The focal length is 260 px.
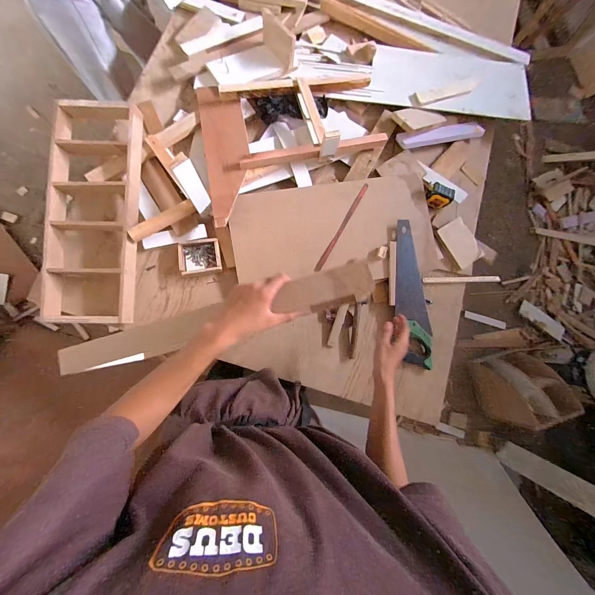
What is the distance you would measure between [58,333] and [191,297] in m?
1.170

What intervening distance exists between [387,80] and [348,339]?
87.4cm

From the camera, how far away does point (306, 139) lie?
82.7 centimetres

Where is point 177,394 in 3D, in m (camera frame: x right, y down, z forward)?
(-0.170, 0.137, 0.366)

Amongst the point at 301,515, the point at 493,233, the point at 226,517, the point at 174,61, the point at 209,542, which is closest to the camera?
the point at 209,542

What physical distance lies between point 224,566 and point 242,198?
722mm

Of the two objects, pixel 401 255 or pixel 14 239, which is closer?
pixel 401 255

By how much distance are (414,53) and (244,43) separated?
23.12 inches

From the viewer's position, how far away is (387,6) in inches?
37.06

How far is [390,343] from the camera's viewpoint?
1.846 ft

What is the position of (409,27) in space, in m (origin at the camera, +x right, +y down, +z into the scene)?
(0.403, -0.967, 0.930)

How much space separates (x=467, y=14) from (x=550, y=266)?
148.0 cm

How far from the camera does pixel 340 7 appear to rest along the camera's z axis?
0.917 meters

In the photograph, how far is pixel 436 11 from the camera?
0.962 metres

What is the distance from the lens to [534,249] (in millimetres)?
1646

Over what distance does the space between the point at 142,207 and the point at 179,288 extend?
0.864ft

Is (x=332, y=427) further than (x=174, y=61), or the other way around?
(x=332, y=427)

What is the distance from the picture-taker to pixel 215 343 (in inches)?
15.14

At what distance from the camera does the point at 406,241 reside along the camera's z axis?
2.516 feet

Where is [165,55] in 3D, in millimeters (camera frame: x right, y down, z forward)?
(-439, -805, 861)

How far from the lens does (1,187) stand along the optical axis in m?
1.564

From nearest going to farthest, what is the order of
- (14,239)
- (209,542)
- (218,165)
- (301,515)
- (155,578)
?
(155,578), (209,542), (301,515), (218,165), (14,239)
